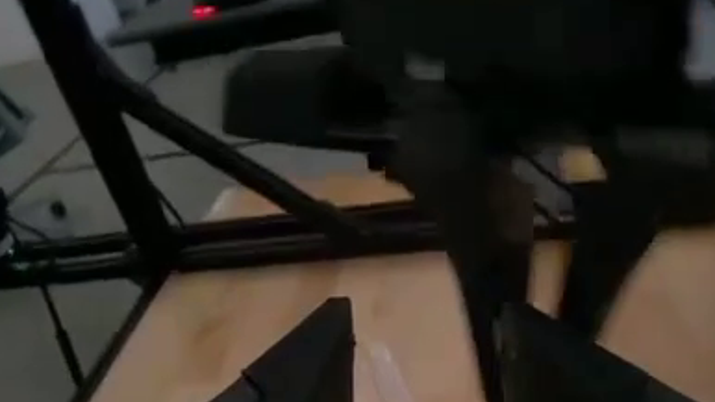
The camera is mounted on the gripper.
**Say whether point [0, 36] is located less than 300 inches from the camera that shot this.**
Yes.

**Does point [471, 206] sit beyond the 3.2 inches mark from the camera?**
Yes.

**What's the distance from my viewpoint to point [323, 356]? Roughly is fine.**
Point [323, 356] sits about 3 inches away.

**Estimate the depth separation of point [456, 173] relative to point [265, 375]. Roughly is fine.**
Depth difference is 3 inches.

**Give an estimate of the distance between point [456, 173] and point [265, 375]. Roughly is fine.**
My estimate is 3 inches.

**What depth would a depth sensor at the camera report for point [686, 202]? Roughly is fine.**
Estimated at 5 inches.

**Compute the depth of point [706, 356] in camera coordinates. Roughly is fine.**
Looks like 17 inches.

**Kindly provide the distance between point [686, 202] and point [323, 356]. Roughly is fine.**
About 4 inches, straight-line.

